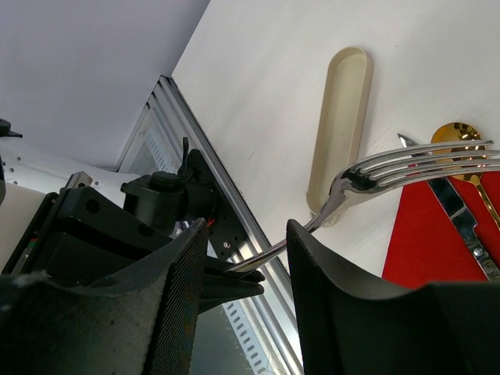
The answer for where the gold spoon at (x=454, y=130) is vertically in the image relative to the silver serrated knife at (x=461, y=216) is up.
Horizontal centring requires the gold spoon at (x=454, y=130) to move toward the left.
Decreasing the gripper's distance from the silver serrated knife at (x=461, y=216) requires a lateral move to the right.
